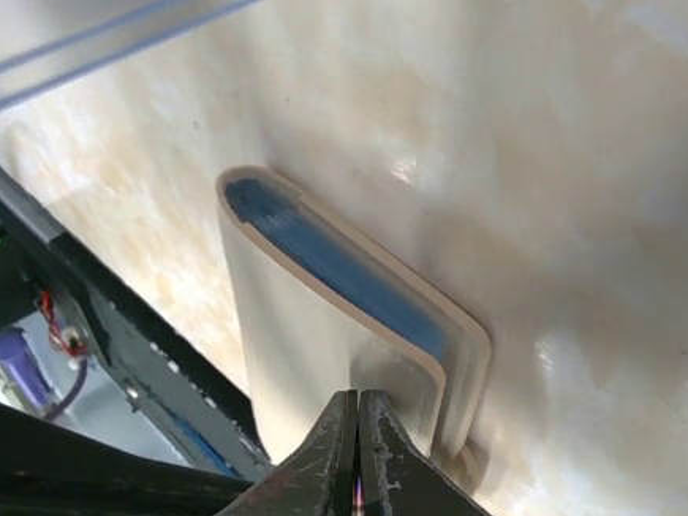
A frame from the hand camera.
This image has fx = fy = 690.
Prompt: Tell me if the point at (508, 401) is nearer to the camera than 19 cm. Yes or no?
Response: yes

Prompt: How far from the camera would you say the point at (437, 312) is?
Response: 13.6 cm

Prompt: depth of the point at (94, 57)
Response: 8.5 cm

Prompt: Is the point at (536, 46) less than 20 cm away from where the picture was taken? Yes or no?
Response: yes

